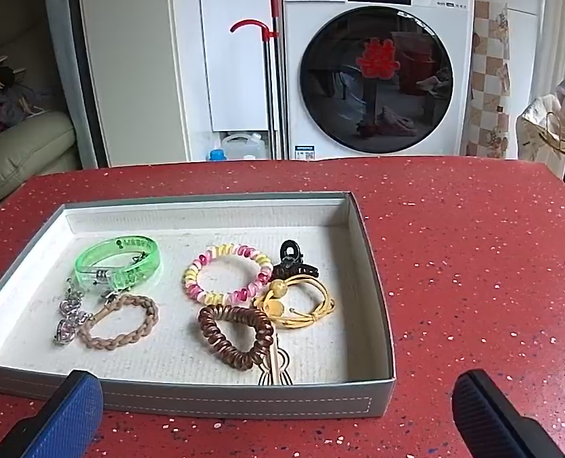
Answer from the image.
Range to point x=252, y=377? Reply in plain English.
The range from the camera to point x=252, y=377 is 24.4 centimeters.
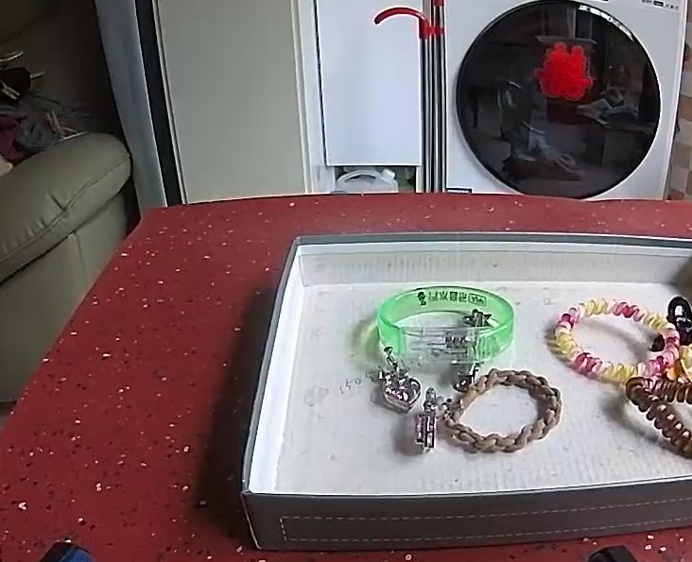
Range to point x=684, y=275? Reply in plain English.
The range from the camera to point x=684, y=275 is 36.9 centimeters.
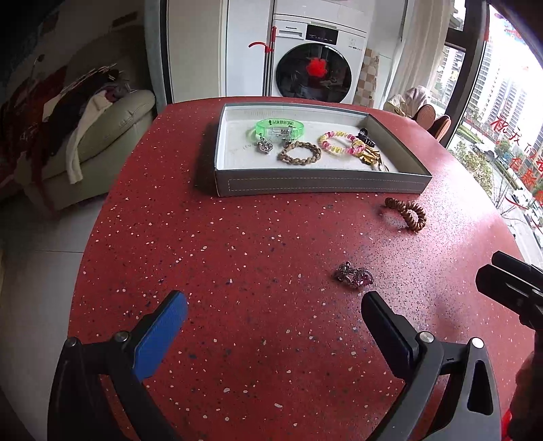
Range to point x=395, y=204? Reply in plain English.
The range from the camera to point x=395, y=204 is 20.4 centimeters.
